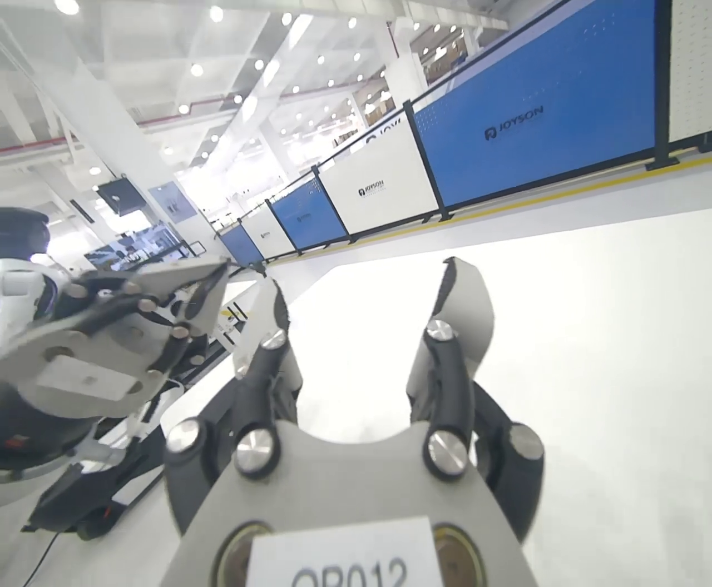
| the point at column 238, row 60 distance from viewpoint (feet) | 14.9 |
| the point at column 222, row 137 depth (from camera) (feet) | 18.1 |
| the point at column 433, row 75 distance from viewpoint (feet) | 19.5 |
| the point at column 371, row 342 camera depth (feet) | 1.3 |
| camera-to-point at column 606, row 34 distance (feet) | 4.4 |
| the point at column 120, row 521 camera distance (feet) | 4.3 |
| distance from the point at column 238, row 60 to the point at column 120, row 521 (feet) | 20.7 |
